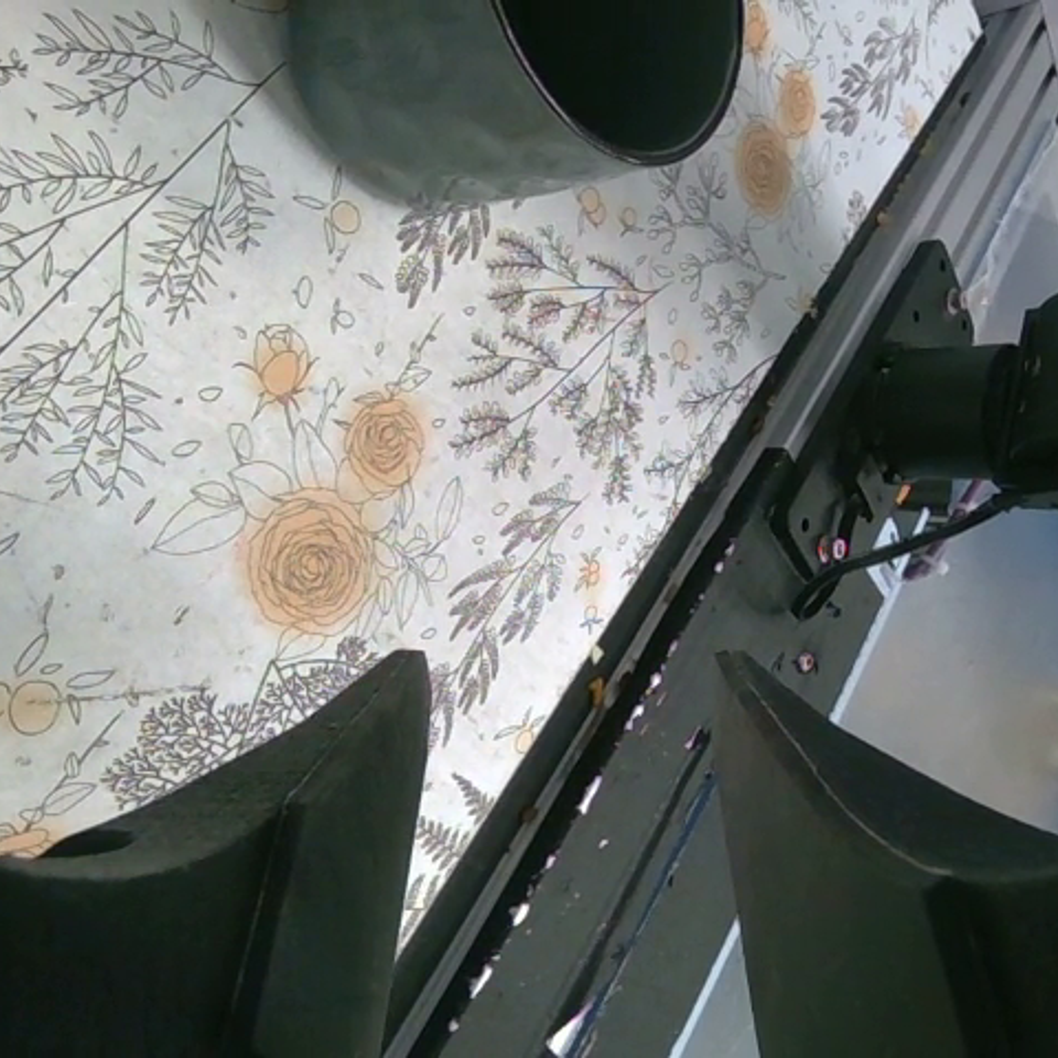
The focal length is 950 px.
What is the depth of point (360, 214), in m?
0.270
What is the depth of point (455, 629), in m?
0.304
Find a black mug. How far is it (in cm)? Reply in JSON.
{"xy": [483, 100], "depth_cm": 21.0}
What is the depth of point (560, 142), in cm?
21.3
